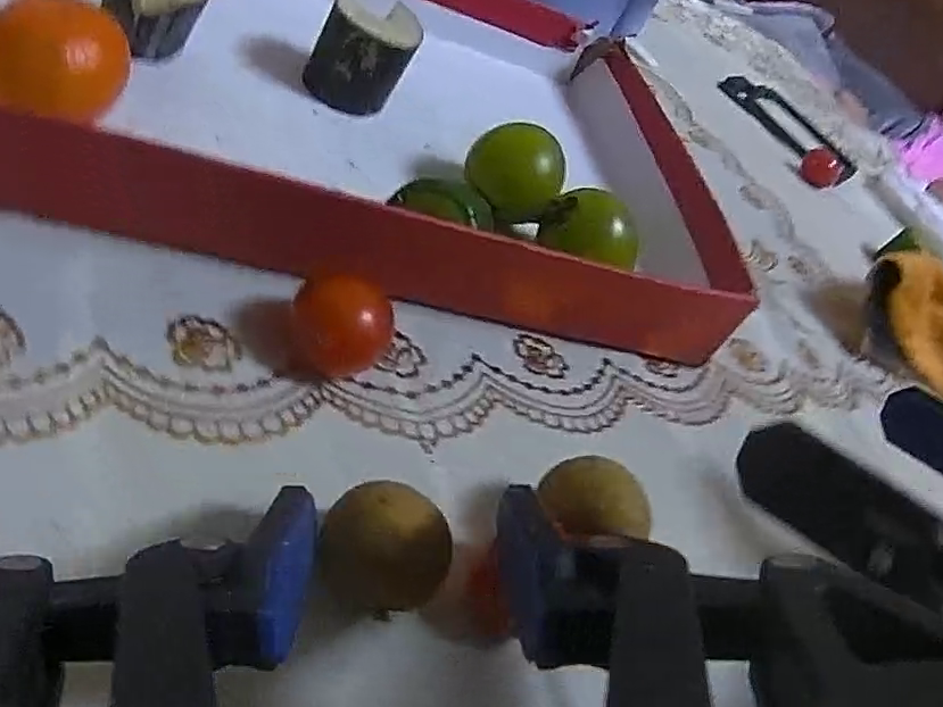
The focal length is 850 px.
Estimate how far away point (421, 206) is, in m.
0.236
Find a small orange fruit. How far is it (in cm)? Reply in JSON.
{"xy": [48, 51], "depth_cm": 20.1}
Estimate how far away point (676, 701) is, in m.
0.067
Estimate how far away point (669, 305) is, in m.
0.260
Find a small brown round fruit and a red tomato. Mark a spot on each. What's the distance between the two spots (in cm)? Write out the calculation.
Small brown round fruit: pixel (382, 548), depth ≈ 15.6 cm
Red tomato: pixel (338, 313), depth ≈ 19.8 cm
Gap across the image ≈ 4.6 cm
Depth gap = 19.8 - 15.6 = 4.2 cm
Distance = √(gap across the image² + depth gap²) = √(4.6² + 4.2²) = 6.2 cm
